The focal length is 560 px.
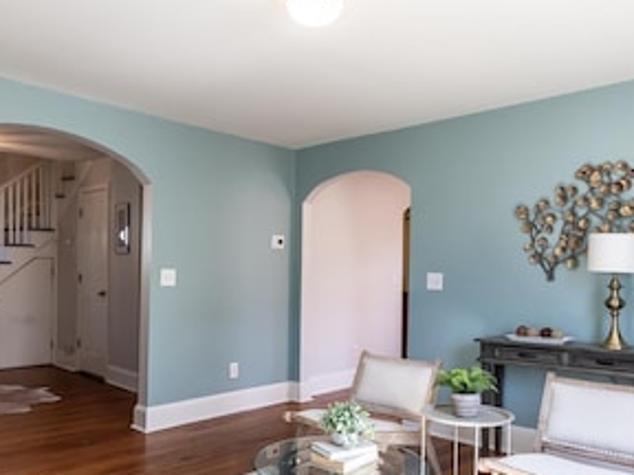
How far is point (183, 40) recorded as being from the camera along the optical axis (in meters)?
3.00

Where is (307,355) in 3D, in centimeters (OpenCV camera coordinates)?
(-10, 116, 545)

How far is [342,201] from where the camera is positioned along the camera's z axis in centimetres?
602

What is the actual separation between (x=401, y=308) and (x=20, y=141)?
4.58m

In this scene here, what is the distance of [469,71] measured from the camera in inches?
135

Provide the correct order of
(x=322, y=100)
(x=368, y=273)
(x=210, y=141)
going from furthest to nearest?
1. (x=368, y=273)
2. (x=210, y=141)
3. (x=322, y=100)

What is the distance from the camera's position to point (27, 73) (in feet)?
11.5

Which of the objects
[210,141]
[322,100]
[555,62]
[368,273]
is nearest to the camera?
[555,62]

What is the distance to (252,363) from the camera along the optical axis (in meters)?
5.10

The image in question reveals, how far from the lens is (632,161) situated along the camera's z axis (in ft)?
11.7

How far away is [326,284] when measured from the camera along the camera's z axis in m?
5.78

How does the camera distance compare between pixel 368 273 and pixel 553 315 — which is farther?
pixel 368 273

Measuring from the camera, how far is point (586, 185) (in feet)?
12.2

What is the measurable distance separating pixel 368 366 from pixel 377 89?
5.89 feet

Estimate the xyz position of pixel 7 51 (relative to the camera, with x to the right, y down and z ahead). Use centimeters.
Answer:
(-172, -102, 316)

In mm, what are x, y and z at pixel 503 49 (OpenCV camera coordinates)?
(990, -995, 3111)

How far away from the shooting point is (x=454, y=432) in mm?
3751

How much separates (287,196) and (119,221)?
207 centimetres

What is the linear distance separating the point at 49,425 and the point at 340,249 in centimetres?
319

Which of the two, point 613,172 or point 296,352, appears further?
point 296,352

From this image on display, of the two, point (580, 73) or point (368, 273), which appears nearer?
point (580, 73)

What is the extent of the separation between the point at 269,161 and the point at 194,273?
1.33m

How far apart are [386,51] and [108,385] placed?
474 centimetres
